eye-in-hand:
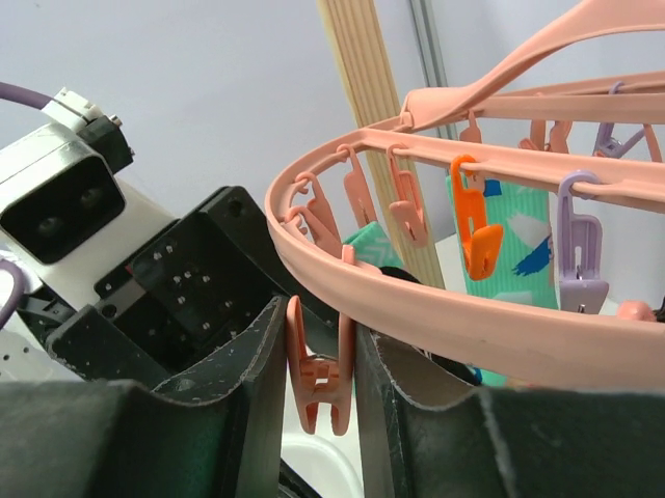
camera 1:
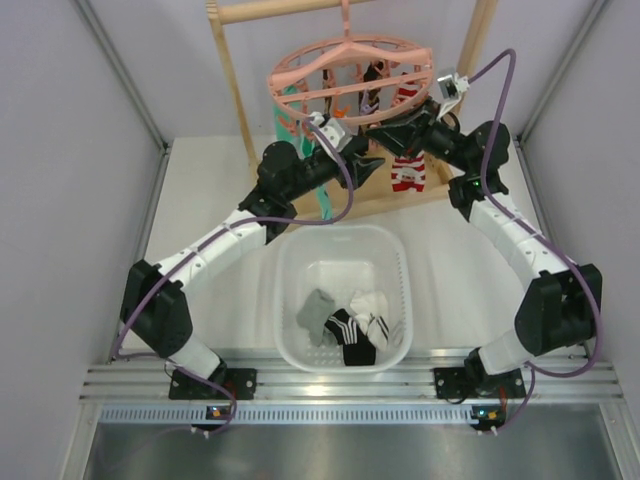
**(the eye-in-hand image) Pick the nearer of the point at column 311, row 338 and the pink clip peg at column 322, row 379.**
pink clip peg at column 322, row 379

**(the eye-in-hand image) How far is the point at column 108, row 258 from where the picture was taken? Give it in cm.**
17.5

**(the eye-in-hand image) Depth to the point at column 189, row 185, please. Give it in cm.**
75.2

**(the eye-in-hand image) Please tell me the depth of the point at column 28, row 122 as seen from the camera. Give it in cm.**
63.4

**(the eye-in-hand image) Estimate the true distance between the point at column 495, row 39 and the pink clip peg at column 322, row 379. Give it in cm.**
62.9

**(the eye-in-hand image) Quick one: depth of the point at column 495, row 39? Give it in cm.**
59.7

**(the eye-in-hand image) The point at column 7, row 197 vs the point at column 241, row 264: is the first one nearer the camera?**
yes

